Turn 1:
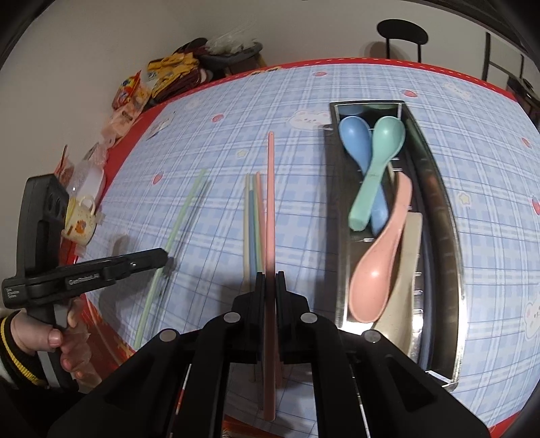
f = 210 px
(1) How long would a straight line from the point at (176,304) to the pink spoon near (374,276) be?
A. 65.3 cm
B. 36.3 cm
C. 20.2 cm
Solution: C.
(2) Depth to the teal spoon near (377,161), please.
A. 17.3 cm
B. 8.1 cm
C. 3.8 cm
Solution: A.
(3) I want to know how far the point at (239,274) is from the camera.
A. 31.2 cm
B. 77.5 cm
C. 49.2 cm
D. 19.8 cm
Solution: D.
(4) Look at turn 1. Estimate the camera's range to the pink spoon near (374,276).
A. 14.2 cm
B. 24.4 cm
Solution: A.
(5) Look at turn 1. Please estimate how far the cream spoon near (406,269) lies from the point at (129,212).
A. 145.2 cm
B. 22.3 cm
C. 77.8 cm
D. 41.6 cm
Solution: D.
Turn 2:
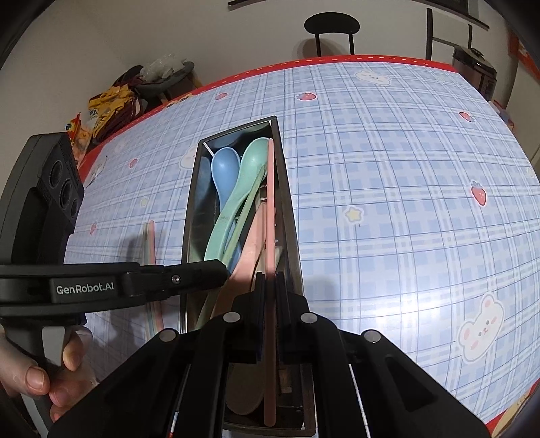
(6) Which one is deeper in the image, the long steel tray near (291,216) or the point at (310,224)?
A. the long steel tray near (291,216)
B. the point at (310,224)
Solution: B.
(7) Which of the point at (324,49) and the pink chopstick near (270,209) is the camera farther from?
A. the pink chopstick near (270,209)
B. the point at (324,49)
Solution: B.
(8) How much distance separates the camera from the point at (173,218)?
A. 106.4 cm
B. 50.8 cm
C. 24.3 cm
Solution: C.
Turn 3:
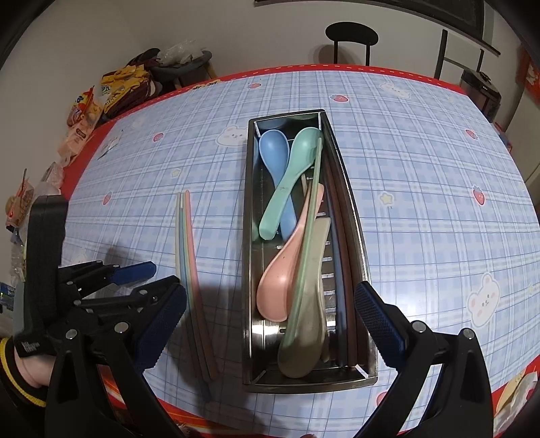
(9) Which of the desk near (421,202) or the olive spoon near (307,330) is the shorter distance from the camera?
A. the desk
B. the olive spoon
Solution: B.
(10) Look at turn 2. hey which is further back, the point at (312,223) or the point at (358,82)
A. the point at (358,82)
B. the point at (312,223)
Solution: A.
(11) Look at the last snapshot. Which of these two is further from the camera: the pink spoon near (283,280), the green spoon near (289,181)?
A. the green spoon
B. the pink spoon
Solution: A.
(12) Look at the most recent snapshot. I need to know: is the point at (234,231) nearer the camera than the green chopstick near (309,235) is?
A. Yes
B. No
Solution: B.
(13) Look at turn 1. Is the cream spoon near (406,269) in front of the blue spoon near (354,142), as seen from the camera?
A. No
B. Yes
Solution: B.
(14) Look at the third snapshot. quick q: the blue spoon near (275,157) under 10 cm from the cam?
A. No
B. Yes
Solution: A.
